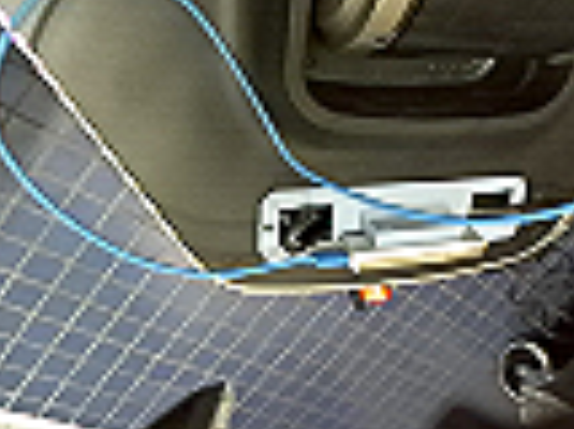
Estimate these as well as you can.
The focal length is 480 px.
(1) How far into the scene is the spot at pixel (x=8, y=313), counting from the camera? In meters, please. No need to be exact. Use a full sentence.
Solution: The spot at pixel (x=8, y=313) is at a depth of 0.70m.
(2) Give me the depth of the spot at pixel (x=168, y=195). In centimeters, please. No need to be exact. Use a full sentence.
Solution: The camera sees the spot at pixel (x=168, y=195) at a depth of 32cm.
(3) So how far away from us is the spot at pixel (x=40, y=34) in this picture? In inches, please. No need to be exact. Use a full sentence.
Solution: Relative to the camera, the spot at pixel (x=40, y=34) sits at a depth of 10in.
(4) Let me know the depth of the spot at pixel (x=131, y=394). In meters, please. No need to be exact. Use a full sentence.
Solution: The spot at pixel (x=131, y=394) is at a depth of 0.84m.
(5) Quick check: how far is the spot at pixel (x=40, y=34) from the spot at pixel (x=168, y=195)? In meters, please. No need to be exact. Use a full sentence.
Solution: The Euclidean distance from the spot at pixel (x=40, y=34) to the spot at pixel (x=168, y=195) measures 0.12m.
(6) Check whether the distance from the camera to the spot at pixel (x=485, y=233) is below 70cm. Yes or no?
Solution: yes
